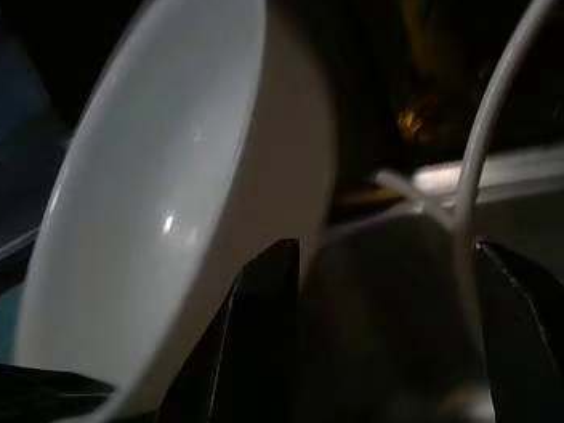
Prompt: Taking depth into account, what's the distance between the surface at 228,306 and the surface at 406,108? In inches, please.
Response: 16.1

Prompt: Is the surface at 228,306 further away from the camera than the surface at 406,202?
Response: No.

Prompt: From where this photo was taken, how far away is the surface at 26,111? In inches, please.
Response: 25.7

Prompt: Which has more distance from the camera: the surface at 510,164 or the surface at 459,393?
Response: surface at 459,393

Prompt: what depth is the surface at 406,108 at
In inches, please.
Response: 18.6

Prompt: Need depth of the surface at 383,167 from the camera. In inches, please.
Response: 18.9

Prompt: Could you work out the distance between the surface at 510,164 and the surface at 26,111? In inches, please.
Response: 18.5

